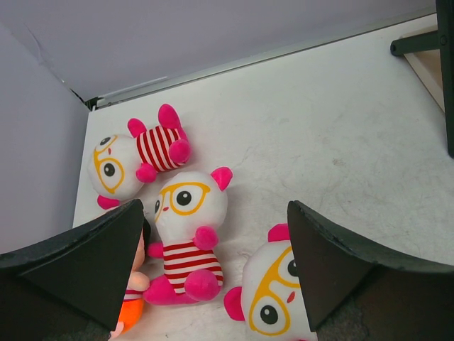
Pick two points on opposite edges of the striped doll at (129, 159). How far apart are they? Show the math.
Physical size ~ 17.8 cm
Endpoints: (92, 184), (181, 126)
Size in pixels = sqrt((181 - 92)**2 + (184 - 126)**2) = 106 px
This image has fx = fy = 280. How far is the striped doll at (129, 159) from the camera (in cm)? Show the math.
Depth = focal length * physical size / size in pixels = 280 * 17.8 / 106 = 47.0 cm
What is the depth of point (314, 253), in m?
0.104
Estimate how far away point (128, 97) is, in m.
0.642
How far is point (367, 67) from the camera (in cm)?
49.9
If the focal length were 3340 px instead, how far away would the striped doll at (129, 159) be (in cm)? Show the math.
Depth = focal length * physical size / size in pixels = 3340 * 17.8 / 106 = 560.9 cm
